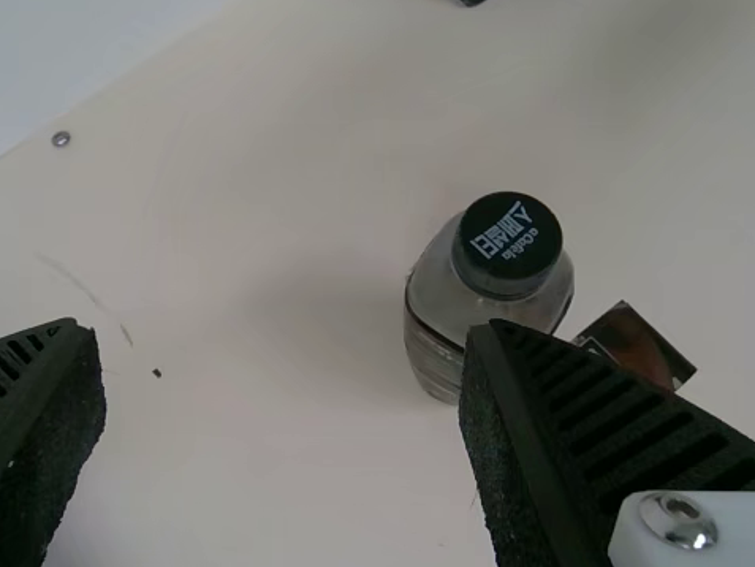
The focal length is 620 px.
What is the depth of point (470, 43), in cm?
47.5
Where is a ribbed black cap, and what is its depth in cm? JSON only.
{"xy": [507, 243], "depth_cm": 22.8}
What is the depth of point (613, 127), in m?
0.437
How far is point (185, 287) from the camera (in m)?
0.417
